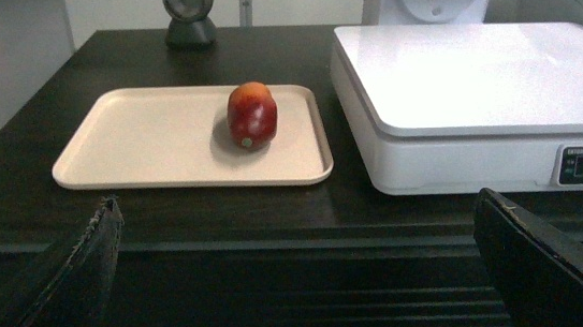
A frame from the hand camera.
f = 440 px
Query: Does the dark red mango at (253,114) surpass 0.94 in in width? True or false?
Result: true
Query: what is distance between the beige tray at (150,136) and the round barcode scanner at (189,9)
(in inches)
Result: Approximately 13.1 in.
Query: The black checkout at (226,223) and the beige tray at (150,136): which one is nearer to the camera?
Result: The black checkout, it seems.
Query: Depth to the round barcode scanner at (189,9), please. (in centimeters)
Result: Roughly 78.8 cm.
